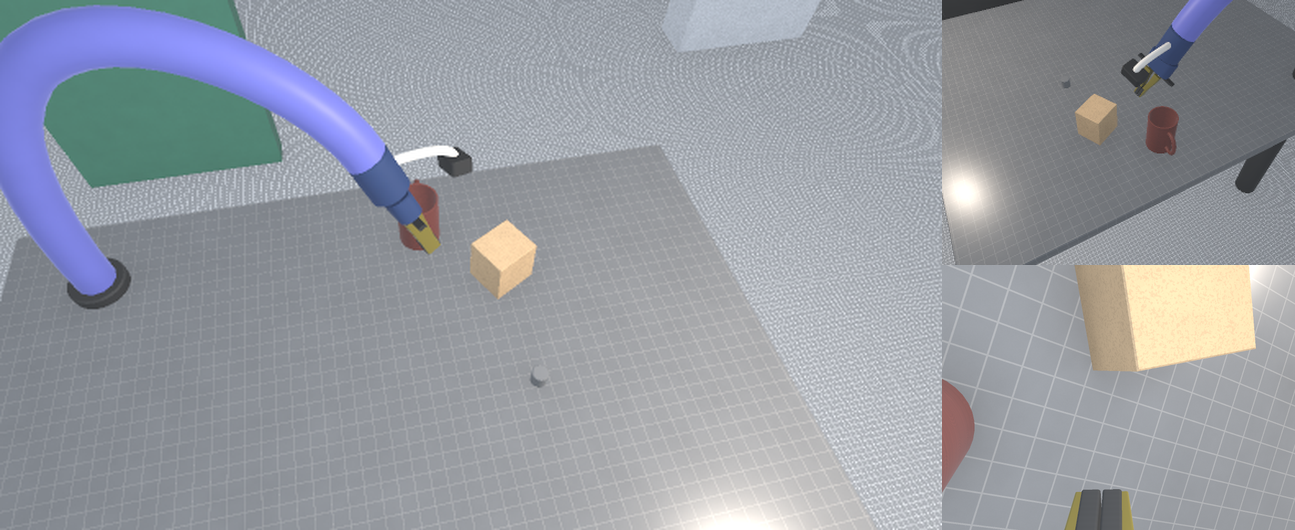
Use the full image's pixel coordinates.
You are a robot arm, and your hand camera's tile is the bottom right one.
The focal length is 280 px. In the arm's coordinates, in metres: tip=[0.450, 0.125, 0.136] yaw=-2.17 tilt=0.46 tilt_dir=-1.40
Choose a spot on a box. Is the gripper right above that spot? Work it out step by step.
Box: at (1164, 313)
Going straight down, the gripper lands at: (1067, 451)
Gap right in the image ~ 0.033 m
Gap up in the image ~ 0.086 m
Image right, in the arm's axes = (cos(yaw), sin(yaw)) = (cos(-2.17), sin(-2.17)) = (-0.564, -0.826)
Image up, in the arm's axes = (-sin(yaw), cos(yaw)) = (0.826, -0.564)
Move = gap right * image right + gap up * image up = 0.033 * (-0.564, -0.826) + 0.086 * (0.826, -0.564) = (0.052, -0.076) m
Goal = tip + move = (0.450, 0.125) + (0.052, -0.076) = (0.502, 0.049) m
Distance to move = sqrt(0.052**2 + (-0.076)**2) = 0.092 m
Lined up (within 0.02 m)? 0.092 >= 0.02, so no
